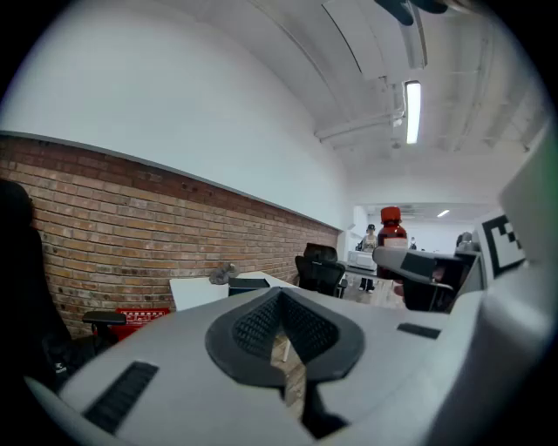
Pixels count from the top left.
the spot at pixel <323, 182> behind the spot at pixel <273, 258> (depth) ... 0.66 m
the spot at pixel <294, 138> range from camera ... 1.47 m
depth offset the spot at pixel <307, 143> relative to the spot at pixel <255, 138> ... 0.67 m
the spot at pixel <234, 276> distance from lens ... 0.89 m
the spot at pixel <238, 222> camera depth ... 1.10 m
